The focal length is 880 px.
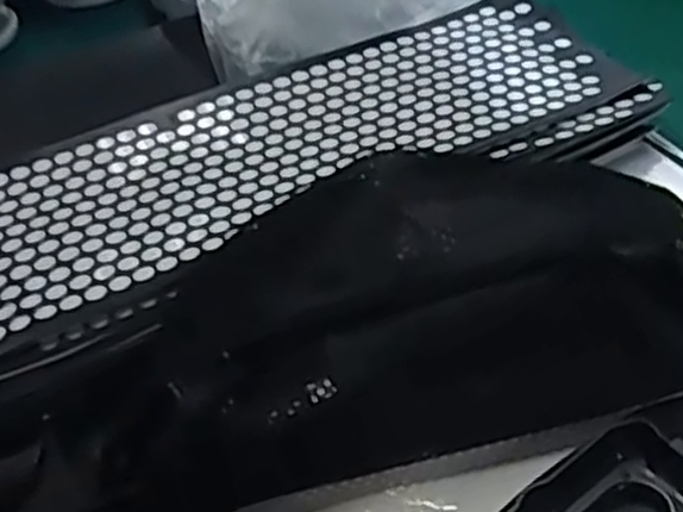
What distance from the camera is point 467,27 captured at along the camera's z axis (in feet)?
1.759

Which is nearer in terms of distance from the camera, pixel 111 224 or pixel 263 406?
pixel 263 406

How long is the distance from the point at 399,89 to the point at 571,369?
216mm

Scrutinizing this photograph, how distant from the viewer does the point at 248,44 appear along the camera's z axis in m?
0.528

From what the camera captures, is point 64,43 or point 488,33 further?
point 64,43

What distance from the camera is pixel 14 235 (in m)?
0.453

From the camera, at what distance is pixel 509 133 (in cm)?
45.1

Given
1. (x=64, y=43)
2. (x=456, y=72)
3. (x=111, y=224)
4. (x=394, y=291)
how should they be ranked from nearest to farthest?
(x=394, y=291), (x=111, y=224), (x=456, y=72), (x=64, y=43)

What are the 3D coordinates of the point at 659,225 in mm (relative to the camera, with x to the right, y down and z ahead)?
(134, -13, 358)

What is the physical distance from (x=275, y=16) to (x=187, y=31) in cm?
13.5

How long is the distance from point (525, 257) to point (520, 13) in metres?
0.256

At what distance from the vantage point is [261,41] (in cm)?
52.7

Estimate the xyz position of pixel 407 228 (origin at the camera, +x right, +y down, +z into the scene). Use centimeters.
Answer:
(2.7, -1.1, 35.2)

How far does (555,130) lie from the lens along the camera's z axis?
0.453m

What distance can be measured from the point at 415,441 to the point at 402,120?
197mm

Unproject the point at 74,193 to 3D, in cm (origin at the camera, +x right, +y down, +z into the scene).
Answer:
(-13.6, -3.1, 47.0)

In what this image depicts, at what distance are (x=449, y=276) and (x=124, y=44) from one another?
15.39 inches

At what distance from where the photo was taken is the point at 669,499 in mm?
318

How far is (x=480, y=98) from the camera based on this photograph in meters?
0.485

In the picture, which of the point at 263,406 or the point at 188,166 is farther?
the point at 188,166

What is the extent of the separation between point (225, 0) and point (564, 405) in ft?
1.061

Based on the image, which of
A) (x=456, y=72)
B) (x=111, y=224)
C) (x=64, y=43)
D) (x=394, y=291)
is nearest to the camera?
(x=394, y=291)

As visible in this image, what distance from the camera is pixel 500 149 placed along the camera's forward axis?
44.5cm
